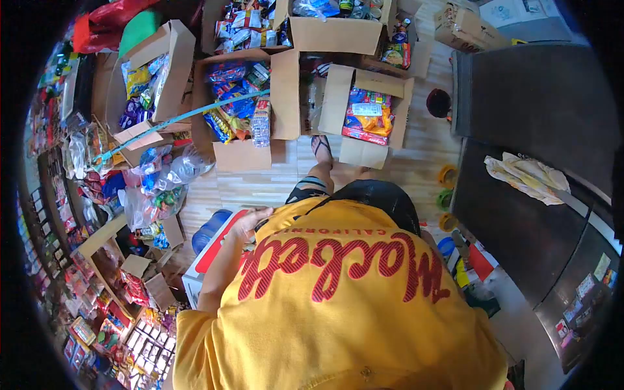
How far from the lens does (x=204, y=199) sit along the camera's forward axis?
127.5 cm

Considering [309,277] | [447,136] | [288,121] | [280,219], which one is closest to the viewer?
[309,277]

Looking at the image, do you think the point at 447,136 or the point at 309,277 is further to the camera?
the point at 447,136

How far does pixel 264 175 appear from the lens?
1.273m

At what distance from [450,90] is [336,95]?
792 mm

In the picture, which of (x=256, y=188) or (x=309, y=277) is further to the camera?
(x=256, y=188)

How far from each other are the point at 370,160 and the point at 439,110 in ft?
2.151

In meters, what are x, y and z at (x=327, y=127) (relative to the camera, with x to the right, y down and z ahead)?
(0.019, -0.315, 0.913)

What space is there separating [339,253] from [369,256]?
0.102 ft

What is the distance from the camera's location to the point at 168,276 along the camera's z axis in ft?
5.102

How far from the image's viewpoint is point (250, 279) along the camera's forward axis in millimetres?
177

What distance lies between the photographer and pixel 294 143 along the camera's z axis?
1.166 meters

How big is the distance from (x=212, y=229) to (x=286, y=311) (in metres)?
1.276

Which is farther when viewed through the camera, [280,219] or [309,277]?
[280,219]

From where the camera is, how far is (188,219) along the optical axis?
139.4 centimetres

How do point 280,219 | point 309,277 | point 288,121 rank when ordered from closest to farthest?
point 309,277 < point 280,219 < point 288,121

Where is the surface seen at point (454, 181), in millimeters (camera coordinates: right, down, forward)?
(941, -91, 1203)

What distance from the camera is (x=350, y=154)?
2.991 ft

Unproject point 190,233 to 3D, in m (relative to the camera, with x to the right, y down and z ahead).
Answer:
(-1.179, 0.351, 1.460)

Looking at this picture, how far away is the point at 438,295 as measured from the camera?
155mm

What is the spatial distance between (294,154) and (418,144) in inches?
30.94

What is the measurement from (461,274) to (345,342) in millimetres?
1595

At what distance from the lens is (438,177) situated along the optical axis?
121.2 cm
